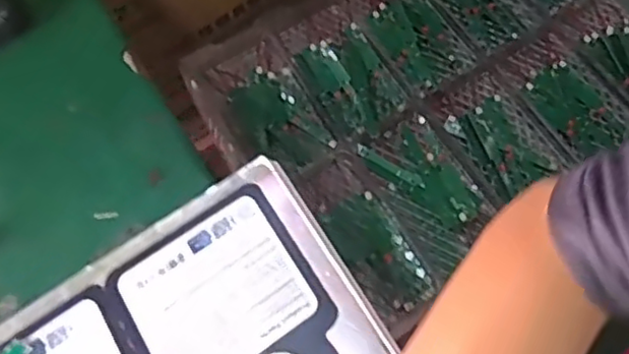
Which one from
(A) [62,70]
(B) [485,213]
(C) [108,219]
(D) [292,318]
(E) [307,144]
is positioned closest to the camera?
(D) [292,318]

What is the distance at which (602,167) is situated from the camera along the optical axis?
272mm

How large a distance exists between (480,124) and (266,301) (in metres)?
0.444

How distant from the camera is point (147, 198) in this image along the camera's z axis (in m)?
0.417

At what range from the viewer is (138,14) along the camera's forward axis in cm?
91.2

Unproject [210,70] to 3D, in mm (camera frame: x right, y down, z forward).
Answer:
(-126, -138, 832)

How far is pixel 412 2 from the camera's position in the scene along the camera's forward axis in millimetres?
813

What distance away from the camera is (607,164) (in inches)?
10.66

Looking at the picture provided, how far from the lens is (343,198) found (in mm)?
726

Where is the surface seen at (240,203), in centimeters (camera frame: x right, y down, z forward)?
(-3.9, 1.4, 38.3)

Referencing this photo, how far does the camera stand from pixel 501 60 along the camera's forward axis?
2.496ft

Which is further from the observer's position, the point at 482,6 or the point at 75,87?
the point at 482,6

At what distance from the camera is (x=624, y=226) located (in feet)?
0.806

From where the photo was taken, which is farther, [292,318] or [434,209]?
[434,209]

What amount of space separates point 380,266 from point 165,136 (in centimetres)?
33.2

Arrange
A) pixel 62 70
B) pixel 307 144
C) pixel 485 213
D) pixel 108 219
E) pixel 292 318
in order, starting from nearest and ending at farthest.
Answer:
pixel 292 318
pixel 108 219
pixel 62 70
pixel 485 213
pixel 307 144

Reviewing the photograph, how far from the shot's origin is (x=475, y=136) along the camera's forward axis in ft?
2.377

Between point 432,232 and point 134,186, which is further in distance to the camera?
point 432,232

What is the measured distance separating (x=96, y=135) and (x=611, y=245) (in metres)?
0.325

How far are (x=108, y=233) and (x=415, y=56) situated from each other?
0.484 m

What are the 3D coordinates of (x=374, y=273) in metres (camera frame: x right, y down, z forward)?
(0.069, 0.101, 0.689)

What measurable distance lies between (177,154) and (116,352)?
0.120m

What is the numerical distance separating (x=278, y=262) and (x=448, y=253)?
372 millimetres
